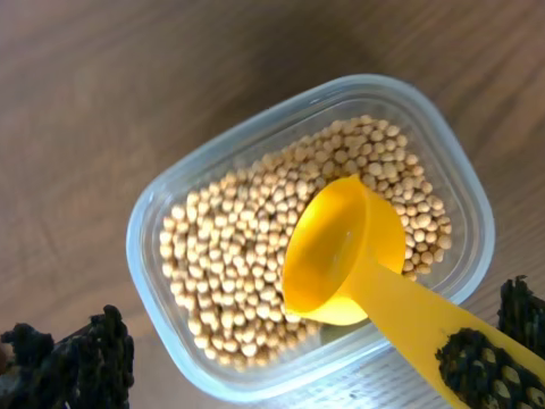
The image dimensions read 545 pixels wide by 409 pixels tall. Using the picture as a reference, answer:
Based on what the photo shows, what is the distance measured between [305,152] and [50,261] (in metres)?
0.196

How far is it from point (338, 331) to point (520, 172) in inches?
6.05

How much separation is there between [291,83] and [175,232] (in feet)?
0.404

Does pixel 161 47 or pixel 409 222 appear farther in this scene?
pixel 161 47

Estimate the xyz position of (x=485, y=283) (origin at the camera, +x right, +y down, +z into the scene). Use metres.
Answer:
(0.133, 0.049, 0.219)

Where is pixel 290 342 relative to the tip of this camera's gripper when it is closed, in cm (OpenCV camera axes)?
(0.2, 3.4, 8.8)

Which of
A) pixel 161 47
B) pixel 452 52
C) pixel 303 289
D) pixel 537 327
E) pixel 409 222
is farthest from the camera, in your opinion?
pixel 161 47

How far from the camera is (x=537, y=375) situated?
0.066 metres

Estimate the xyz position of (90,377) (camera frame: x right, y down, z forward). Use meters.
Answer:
(-0.040, 0.038, 0.085)

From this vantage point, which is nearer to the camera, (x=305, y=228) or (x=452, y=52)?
(x=305, y=228)

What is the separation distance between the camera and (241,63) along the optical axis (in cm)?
24.8

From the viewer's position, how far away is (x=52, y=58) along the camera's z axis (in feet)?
0.880

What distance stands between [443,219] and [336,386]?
0.425 feet

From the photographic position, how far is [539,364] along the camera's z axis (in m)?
0.065

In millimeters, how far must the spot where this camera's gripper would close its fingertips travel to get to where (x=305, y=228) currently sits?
89

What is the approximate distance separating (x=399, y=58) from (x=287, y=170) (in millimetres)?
113

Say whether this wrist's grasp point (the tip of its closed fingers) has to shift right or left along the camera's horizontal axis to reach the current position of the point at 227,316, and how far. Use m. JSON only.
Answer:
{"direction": "left", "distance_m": 0.029}

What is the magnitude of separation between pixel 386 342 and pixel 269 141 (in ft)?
0.358

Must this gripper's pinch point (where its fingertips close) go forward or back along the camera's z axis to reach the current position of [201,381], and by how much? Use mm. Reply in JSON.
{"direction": "forward", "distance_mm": 76}

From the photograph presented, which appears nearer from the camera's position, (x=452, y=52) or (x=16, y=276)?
(x=452, y=52)

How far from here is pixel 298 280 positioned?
17.0 cm

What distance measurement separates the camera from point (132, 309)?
254mm

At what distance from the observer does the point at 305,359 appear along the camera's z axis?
0.170 m

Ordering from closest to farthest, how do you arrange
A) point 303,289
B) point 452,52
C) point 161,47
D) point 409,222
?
point 303,289 → point 409,222 → point 452,52 → point 161,47

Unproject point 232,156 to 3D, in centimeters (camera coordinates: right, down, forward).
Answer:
(-1.9, -2.4, 18.2)

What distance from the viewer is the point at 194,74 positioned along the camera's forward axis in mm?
253

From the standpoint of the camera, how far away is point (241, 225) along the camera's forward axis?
0.639ft
